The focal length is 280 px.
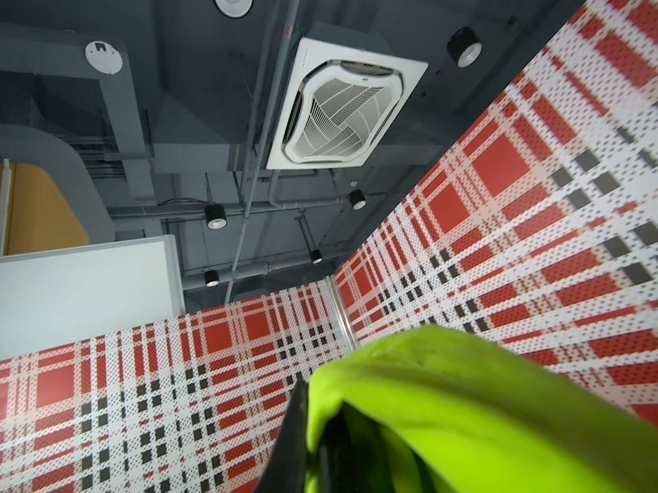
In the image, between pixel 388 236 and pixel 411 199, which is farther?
pixel 388 236

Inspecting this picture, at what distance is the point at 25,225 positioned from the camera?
1226 mm

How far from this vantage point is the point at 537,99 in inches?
15.75

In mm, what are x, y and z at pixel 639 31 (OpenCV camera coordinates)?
(337, -220, 313)

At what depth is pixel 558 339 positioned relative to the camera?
0.429m

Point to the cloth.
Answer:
[472,406]

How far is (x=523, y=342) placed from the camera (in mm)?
472

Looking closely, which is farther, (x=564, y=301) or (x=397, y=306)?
(x=397, y=306)

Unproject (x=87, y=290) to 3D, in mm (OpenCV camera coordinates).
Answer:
(-698, 118, 763)

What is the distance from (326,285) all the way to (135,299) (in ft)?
1.984

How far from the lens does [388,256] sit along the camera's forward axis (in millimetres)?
722

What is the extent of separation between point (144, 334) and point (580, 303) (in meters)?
0.918

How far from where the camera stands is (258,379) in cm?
79.0

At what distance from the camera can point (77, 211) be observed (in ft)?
5.324

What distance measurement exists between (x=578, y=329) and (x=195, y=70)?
2.575m

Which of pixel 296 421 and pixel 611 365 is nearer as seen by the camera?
pixel 296 421

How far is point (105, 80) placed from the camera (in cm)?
140.0

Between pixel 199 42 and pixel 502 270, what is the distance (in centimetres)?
236.8
